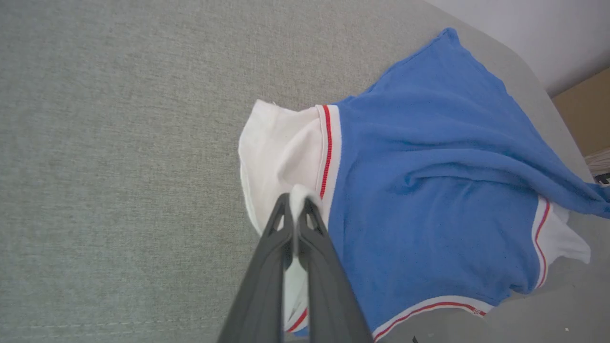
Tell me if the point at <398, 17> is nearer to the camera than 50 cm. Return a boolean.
true
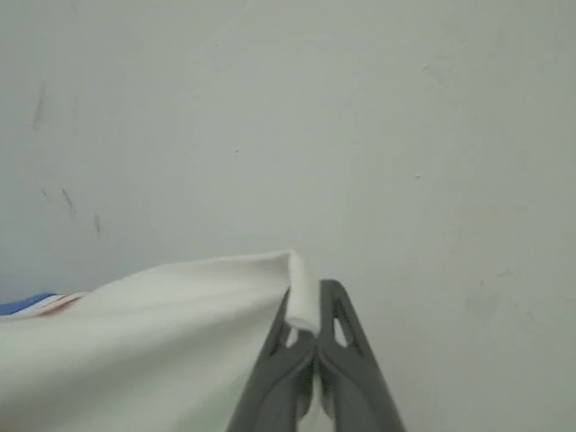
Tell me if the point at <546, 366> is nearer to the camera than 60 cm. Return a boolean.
true
